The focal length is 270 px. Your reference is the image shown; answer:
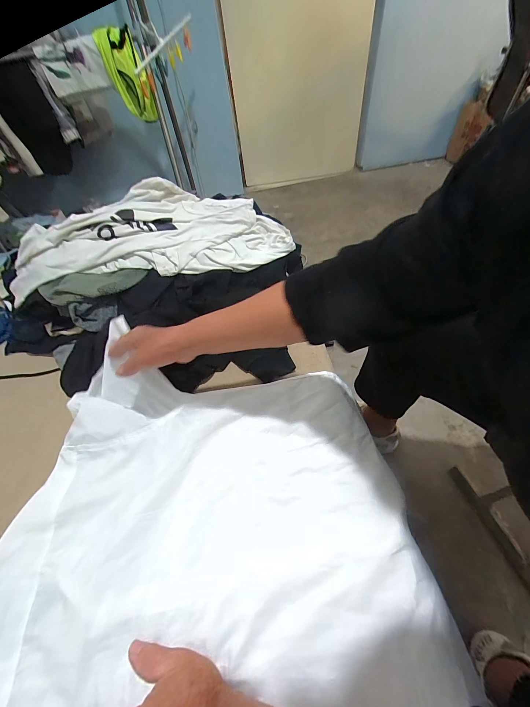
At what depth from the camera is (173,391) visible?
0.467 metres

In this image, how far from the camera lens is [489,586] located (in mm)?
583

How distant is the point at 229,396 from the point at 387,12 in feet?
7.531

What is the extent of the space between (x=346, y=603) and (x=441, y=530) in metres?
0.486

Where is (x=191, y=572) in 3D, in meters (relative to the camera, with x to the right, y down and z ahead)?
(-0.094, 0.279, 0.344)

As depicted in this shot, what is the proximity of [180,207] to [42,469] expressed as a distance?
2.095 ft

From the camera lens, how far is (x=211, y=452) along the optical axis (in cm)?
44.5

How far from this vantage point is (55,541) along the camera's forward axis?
374 millimetres

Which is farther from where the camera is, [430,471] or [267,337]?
[430,471]

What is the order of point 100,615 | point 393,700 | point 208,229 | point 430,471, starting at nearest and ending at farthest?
point 393,700
point 100,615
point 208,229
point 430,471

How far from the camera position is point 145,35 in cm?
90.6

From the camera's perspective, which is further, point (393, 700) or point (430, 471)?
point (430, 471)

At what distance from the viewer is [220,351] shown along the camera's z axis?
416 mm

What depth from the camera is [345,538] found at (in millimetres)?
358

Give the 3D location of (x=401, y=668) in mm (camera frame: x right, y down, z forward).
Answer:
(145, 336, 288)

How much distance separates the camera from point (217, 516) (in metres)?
0.385

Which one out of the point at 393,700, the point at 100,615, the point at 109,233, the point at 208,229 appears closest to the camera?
the point at 393,700

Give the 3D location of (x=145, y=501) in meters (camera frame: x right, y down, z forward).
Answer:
(-0.176, 0.218, 0.398)

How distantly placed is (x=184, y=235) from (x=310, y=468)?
55.0 centimetres

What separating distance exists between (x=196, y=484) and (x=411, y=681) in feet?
1.054

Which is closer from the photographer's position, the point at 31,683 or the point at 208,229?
the point at 31,683

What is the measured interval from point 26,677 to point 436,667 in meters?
0.449

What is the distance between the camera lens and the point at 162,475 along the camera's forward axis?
1.375ft
